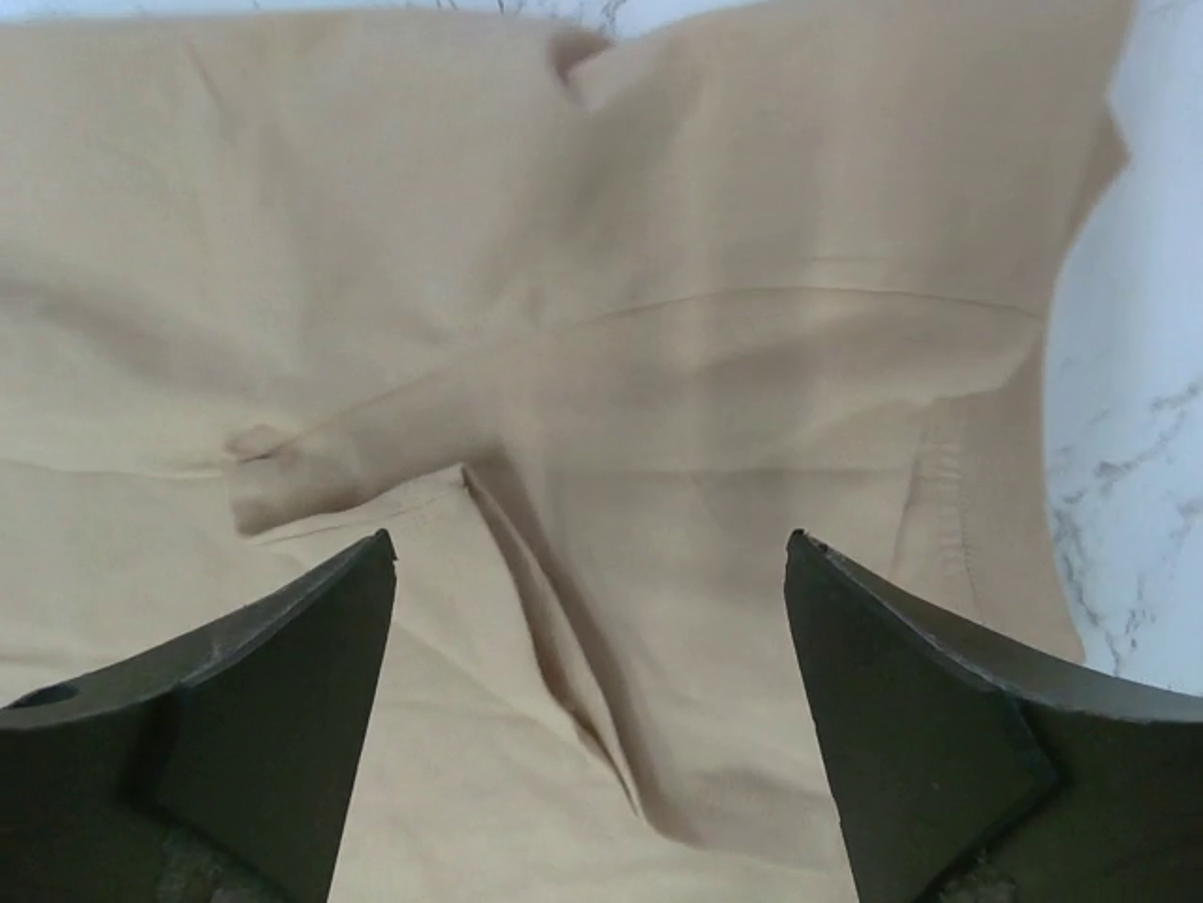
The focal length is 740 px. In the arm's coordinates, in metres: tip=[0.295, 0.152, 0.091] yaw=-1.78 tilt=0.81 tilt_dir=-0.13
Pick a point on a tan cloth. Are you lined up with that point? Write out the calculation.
Tan cloth: at (703, 283)
Where the gripper would land if it went straight down: (610, 505)
Error right in the picture ≈ 0.028 m
Error up in the picture ≈ 0.067 m
Picture right, in the arm's axes = (cos(yaw), sin(yaw)) = (cos(-1.78), sin(-1.78)) = (-0.208, -0.978)
Picture up, in the arm's axes = (-sin(yaw), cos(yaw)) = (0.978, -0.208)
Move = error right * picture right + error up * picture up = 0.028 * (-0.208, -0.978) + 0.067 * (0.978, -0.208) = (0.060, -0.041) m
Target = tip + move = (0.295, 0.152) + (0.060, -0.041) = (0.355, 0.111) m
Length of the move = sqrt(0.060^2 + (-0.041)^2) = 0.073 m
Lined up (within 0.02 m)? 0.073 >= 0.02, so no
